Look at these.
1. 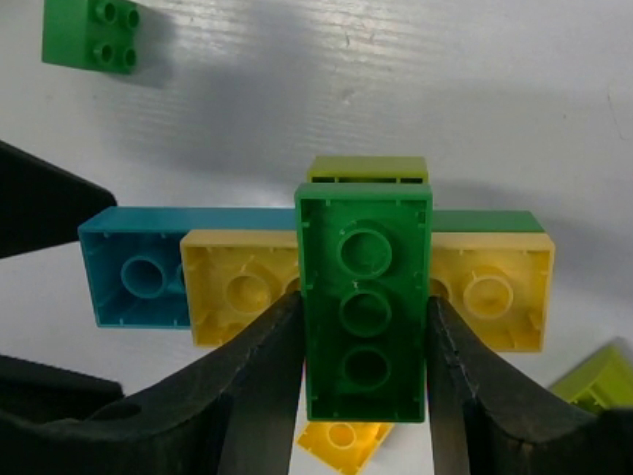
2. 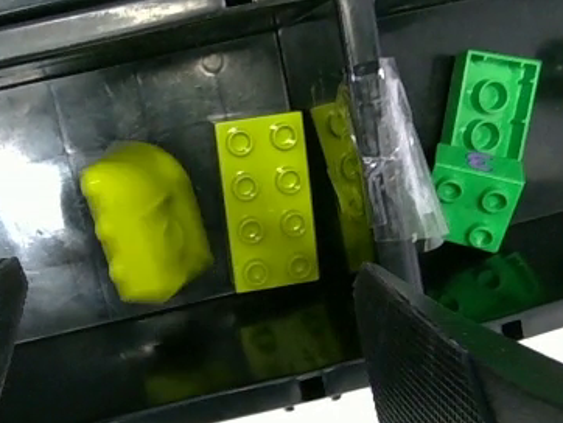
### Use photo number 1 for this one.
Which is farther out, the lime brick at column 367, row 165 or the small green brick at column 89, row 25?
the small green brick

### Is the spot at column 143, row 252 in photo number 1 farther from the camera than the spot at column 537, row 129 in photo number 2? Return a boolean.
false

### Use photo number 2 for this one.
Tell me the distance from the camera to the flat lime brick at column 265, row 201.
22.0 cm

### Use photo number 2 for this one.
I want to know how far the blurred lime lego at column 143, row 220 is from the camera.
19.4 cm

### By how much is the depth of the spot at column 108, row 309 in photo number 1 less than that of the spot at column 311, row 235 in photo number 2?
5.1 cm

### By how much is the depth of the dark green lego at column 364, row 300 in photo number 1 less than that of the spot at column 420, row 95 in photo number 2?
11.1 cm

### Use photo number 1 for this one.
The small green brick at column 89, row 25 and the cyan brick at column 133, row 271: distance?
11.7 cm

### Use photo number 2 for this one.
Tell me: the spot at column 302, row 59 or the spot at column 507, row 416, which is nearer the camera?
the spot at column 507, row 416

